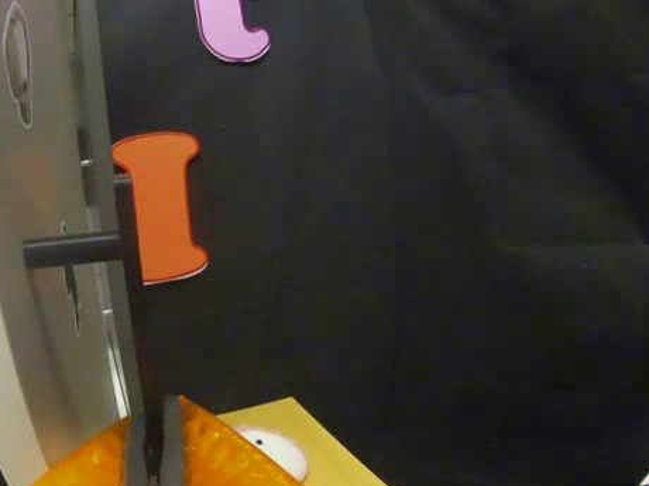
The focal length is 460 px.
Distance of point (x=161, y=371) from camera < 70 centimeters? (Y/N)
Answer: N
Which is closest to the camera between point (x=240, y=221) and point (x=357, y=328)?
Answer: point (x=240, y=221)
Kindly provide the distance between point (x=342, y=238) and point (x=161, y=371).
Answer: 54.1 centimeters
Say the depth of point (x=233, y=186).
Answer: 91.8 centimeters
How far does the camera sit from point (x=414, y=157)?
Answer: 110.4 centimeters
